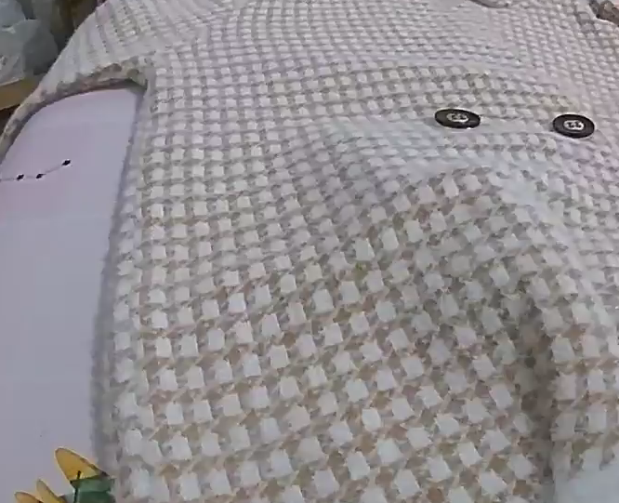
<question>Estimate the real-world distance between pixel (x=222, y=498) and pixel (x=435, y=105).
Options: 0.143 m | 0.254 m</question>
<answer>0.254 m</answer>
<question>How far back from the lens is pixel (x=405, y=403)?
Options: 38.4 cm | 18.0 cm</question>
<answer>18.0 cm</answer>
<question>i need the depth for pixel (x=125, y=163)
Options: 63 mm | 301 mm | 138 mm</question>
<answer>301 mm</answer>
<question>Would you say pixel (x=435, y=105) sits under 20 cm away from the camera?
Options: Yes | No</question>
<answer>No</answer>
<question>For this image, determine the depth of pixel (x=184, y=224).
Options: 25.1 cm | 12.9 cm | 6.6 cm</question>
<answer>25.1 cm</answer>
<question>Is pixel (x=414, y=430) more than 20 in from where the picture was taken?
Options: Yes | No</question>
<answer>No</answer>
